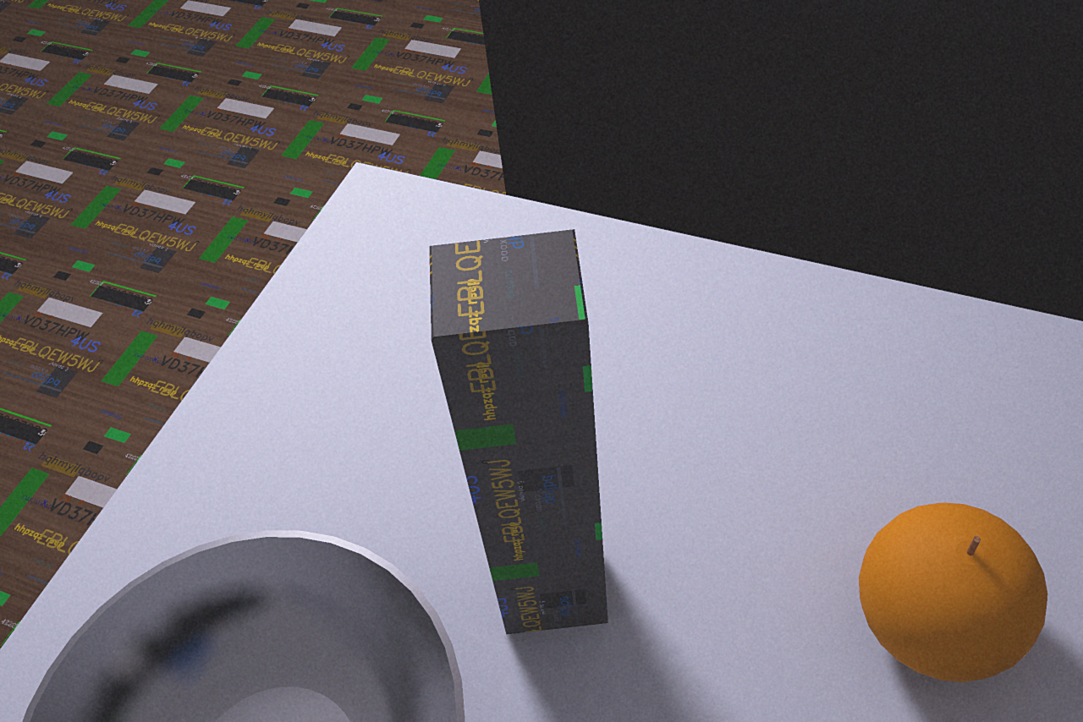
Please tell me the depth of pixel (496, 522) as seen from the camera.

36.6cm

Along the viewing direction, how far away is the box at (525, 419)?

31.8cm

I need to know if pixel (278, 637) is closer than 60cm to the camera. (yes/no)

yes

